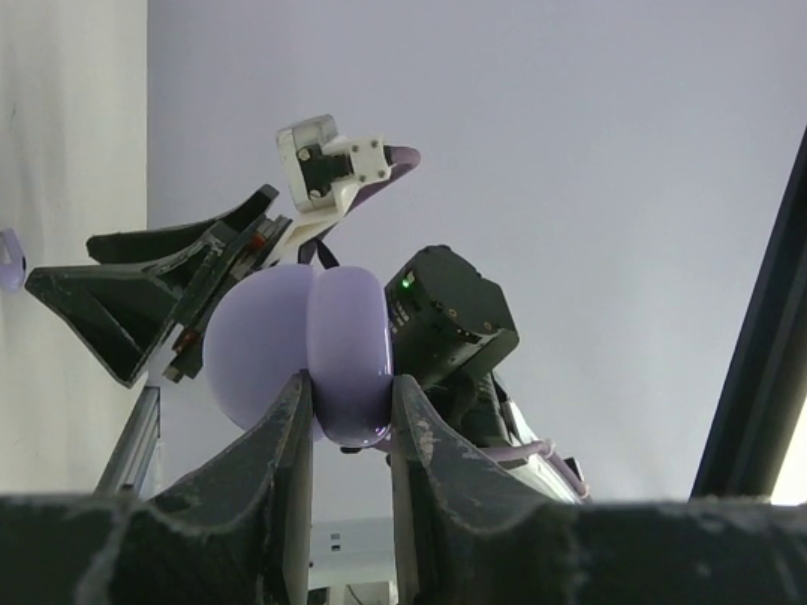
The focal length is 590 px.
Confirm or deny: the purple case is wider than 3.6 centimetres. (Y/N)
N

Depth to the purple case, please. Use cm.
Its depth is about 13.3 centimetres.

How long is the purple case at its longest point? Use cm.
around 4.4 centimetres

